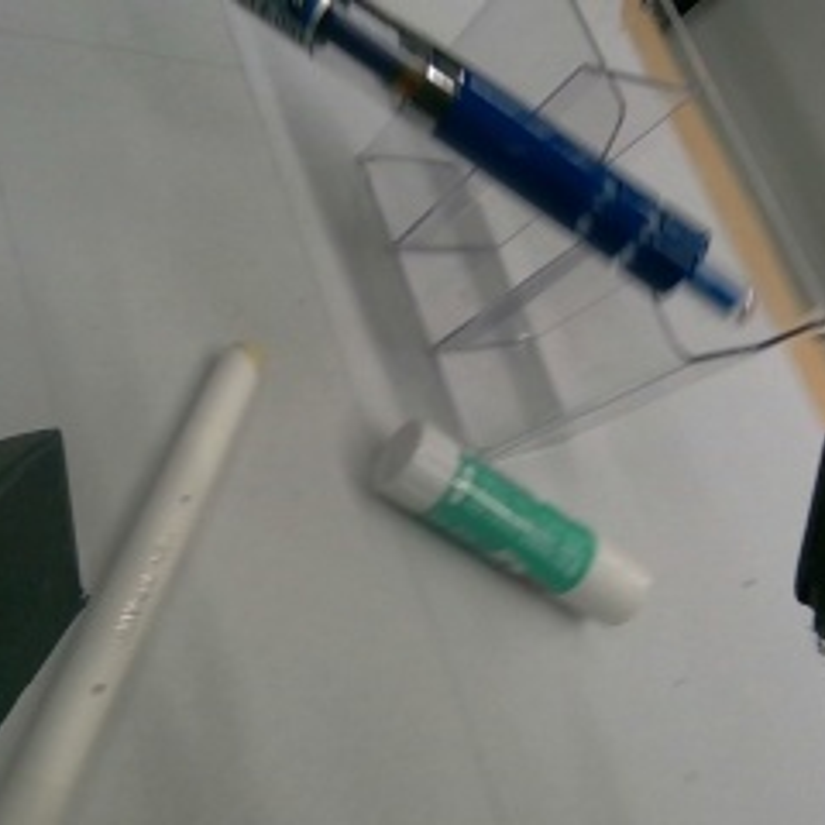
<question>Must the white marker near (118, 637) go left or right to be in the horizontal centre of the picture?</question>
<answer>right</answer>
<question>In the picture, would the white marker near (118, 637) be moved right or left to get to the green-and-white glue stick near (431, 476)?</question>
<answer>right</answer>
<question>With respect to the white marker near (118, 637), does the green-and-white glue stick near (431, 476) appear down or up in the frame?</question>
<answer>up</answer>
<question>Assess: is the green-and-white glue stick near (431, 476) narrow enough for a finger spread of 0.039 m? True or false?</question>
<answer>True.</answer>
